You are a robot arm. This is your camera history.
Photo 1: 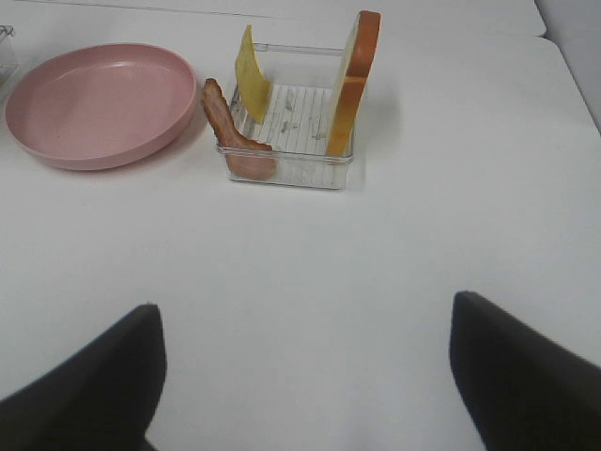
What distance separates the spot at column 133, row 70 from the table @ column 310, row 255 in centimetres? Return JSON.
{"value_cm": 34.6}
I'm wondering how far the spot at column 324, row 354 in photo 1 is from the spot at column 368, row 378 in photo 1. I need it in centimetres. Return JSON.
{"value_cm": 3.7}
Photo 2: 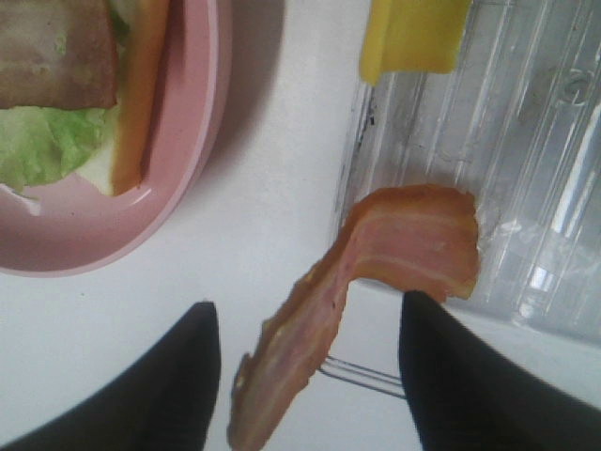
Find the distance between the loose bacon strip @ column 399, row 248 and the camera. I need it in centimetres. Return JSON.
{"value_cm": 17.7}
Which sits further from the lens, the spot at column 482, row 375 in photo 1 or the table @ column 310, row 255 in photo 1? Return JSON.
{"value": "table @ column 310, row 255 in photo 1"}
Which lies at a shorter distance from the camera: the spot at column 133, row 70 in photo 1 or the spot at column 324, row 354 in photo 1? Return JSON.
{"value": "spot at column 324, row 354 in photo 1"}
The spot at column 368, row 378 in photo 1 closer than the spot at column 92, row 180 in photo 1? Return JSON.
{"value": true}
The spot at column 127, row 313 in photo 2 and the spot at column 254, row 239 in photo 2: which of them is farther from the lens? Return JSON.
{"value": "spot at column 127, row 313 in photo 2"}
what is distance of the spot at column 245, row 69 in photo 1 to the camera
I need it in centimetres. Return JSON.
{"value_cm": 51.9}
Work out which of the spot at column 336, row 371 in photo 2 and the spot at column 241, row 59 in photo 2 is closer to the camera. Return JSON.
{"value": "spot at column 241, row 59 in photo 2"}
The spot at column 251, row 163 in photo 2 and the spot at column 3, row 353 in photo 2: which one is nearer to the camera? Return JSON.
{"value": "spot at column 251, row 163 in photo 2"}
